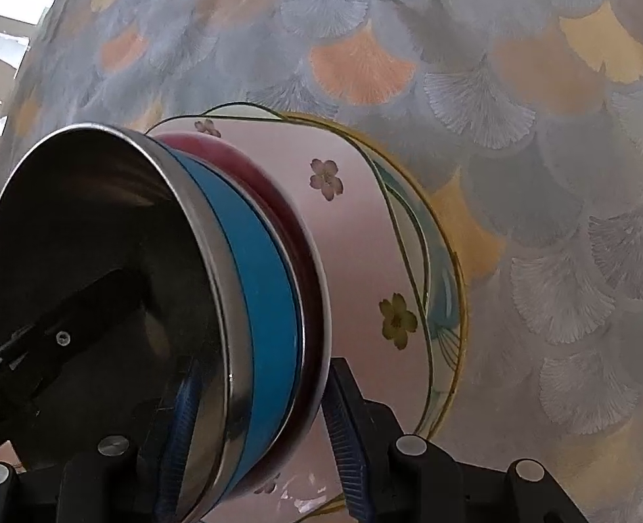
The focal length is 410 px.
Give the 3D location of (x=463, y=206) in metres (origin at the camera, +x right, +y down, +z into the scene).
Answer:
(0.065, -0.024, 0.177)

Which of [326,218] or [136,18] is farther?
[136,18]

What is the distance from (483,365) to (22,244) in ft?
0.65

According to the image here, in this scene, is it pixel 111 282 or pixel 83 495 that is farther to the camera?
pixel 111 282

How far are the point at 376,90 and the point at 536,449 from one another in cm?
19.0

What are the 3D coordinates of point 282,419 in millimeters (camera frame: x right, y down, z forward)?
(-9, 40, 99)

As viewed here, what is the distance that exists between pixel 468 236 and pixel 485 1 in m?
0.12

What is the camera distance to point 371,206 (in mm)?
145

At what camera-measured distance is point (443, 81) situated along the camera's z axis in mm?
177

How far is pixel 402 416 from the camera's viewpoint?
0.463ft

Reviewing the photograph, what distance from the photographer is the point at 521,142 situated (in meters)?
0.17

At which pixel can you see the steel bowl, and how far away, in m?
(92, 273), 0.135 m

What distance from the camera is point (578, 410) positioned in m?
0.15

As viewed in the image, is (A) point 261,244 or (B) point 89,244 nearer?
(A) point 261,244

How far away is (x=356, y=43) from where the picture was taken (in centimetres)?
19.2

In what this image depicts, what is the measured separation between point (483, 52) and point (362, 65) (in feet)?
0.21

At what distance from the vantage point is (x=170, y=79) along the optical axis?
0.771 ft

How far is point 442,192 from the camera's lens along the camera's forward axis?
180 mm
